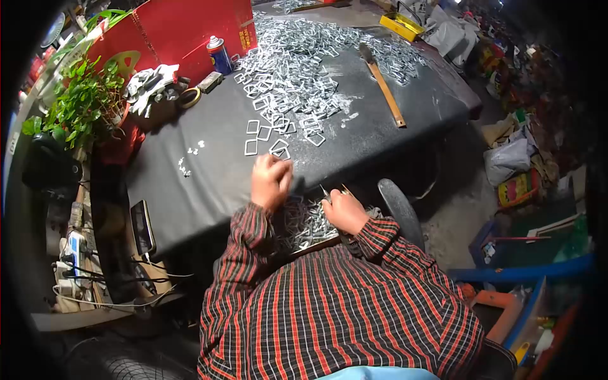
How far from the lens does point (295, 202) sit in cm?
51.7

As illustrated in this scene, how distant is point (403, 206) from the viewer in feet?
1.655

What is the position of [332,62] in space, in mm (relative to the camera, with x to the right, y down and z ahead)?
(112, -499, 636)

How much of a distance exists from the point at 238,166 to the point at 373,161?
0.930 meters

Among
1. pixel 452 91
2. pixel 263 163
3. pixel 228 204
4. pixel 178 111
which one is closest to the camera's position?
pixel 263 163

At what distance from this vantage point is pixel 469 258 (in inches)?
42.00

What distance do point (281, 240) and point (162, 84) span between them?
1.993 ft

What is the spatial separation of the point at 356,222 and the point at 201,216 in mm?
376

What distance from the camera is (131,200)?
0.453 m

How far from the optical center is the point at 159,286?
55.5 centimetres

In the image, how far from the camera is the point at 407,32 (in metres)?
0.712

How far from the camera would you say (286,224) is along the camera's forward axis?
501mm

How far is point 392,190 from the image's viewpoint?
51.7 cm

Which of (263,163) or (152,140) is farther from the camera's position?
(152,140)

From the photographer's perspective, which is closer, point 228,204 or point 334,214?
point 334,214

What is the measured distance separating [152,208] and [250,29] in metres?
0.730

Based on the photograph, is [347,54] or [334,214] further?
[347,54]

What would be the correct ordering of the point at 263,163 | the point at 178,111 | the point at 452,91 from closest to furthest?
1. the point at 263,163
2. the point at 178,111
3. the point at 452,91

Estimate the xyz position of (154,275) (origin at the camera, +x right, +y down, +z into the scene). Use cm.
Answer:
(-60.2, 34.2, 56.3)

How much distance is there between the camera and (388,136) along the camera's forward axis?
20.98 inches

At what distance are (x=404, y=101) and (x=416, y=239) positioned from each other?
476 mm

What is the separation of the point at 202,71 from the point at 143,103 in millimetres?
251

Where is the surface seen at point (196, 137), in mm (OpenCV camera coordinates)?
(-330, -162, 521)
